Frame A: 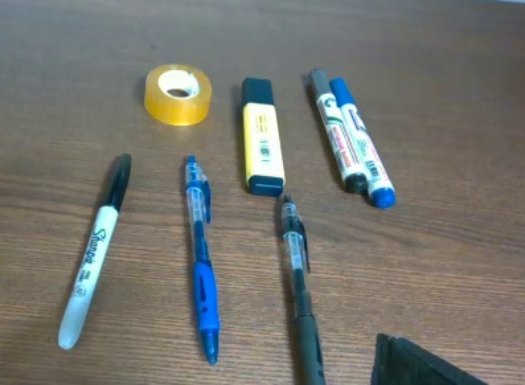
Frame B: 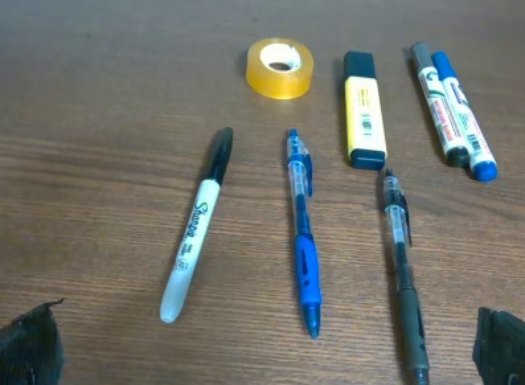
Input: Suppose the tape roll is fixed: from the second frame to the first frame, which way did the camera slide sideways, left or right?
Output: right
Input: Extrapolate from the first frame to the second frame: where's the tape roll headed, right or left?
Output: right
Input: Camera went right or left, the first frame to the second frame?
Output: left
